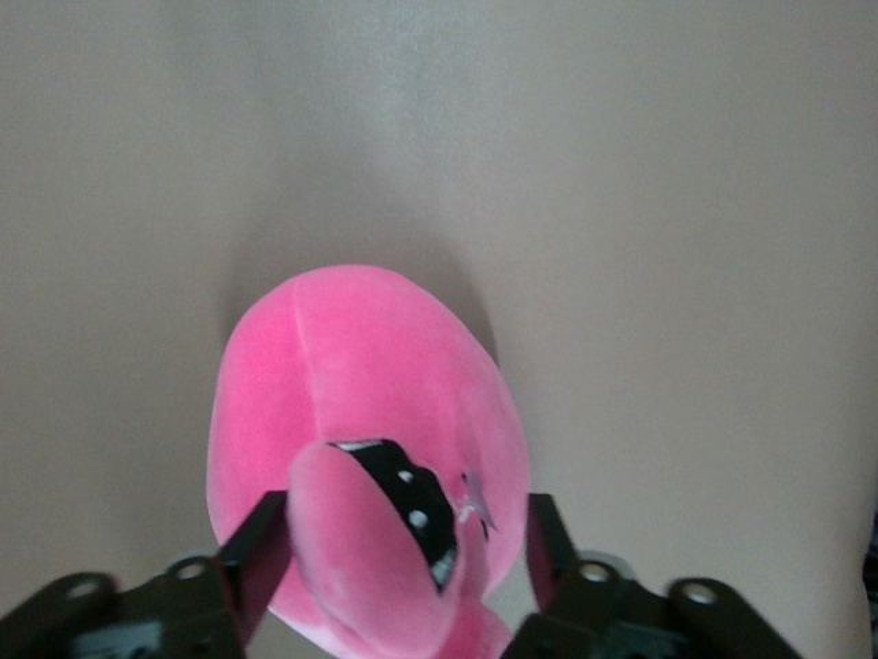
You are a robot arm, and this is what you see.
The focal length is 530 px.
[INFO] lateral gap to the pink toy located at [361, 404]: Left 0.6 in
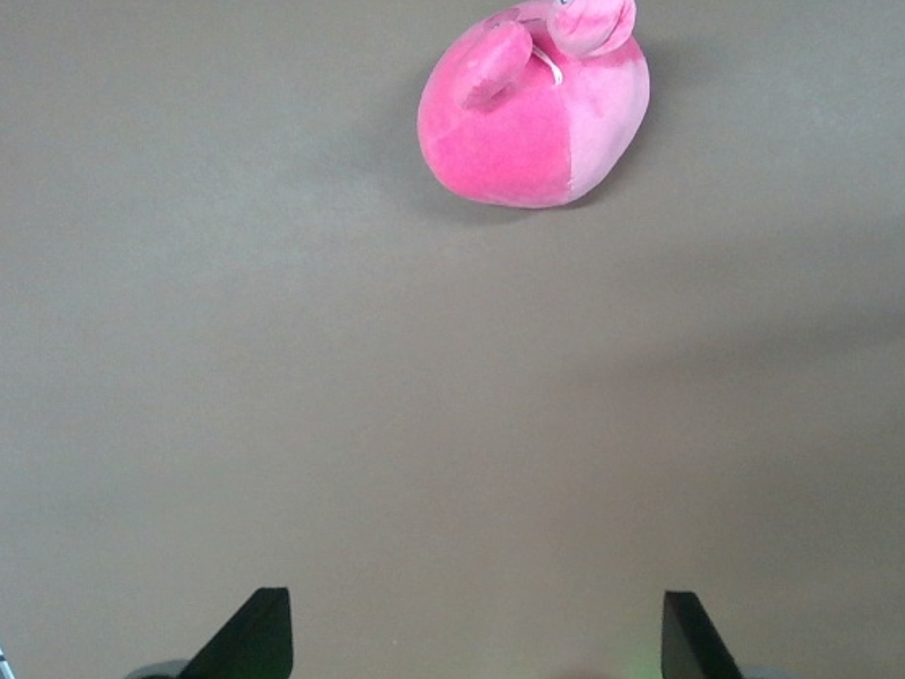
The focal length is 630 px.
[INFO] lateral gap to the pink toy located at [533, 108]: Right 0.8 in
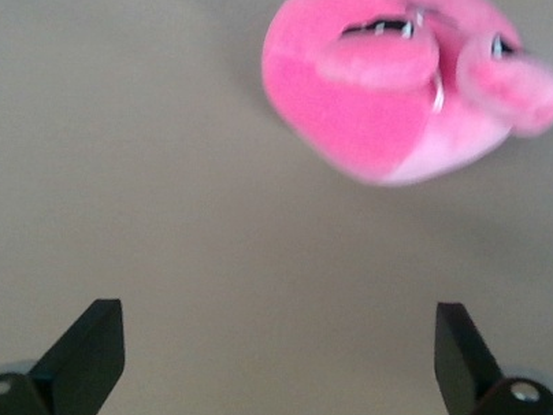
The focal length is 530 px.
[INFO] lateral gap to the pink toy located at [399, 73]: Right 2.1 in
